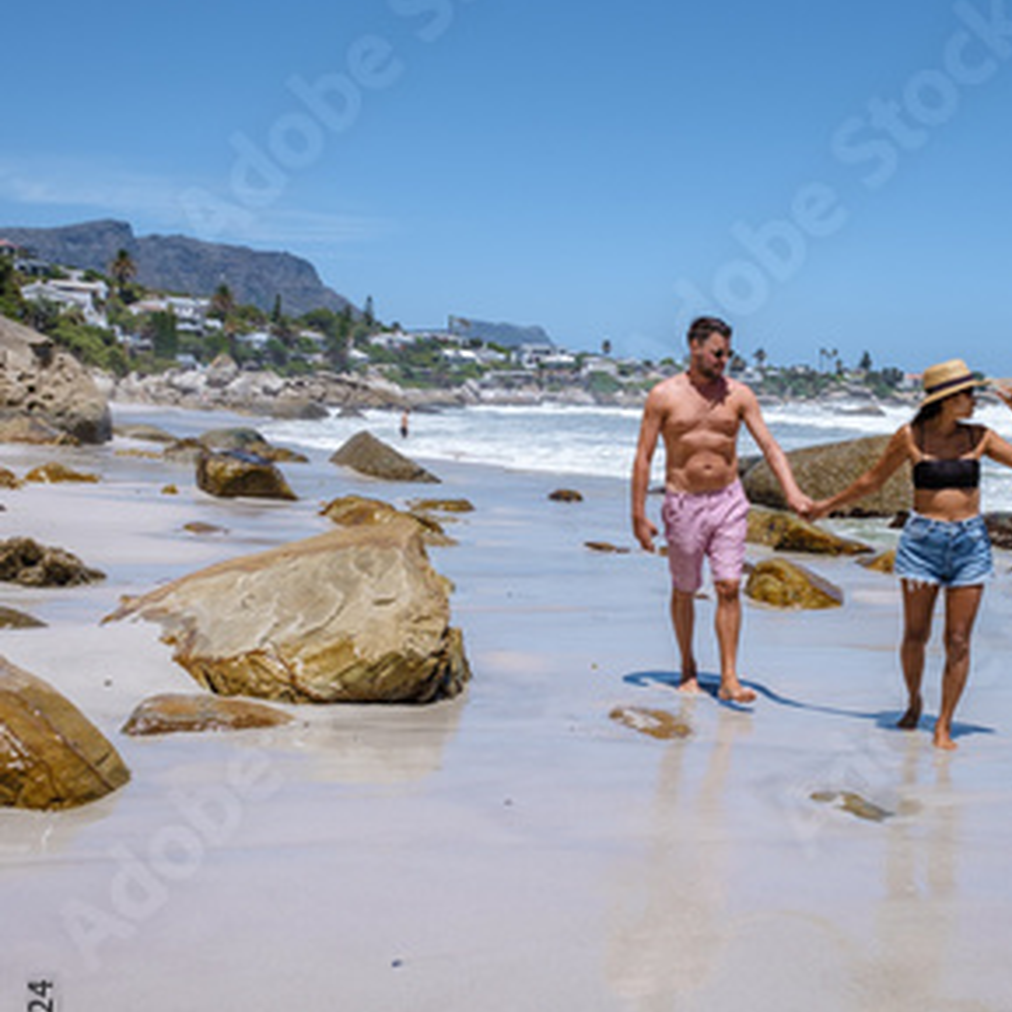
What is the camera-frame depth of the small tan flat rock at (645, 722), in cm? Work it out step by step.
Opposite edges: (608, 715), (691, 730)
True size across the view ≈ 34.2 cm
Size in the image = √((691 - 608)² + (730 - 715)²) = 84 px
Focal length ≈ 1260 px
Distance = focal length · true size / size in the image = 1260 · 34.2 / 84 = 513.0 cm
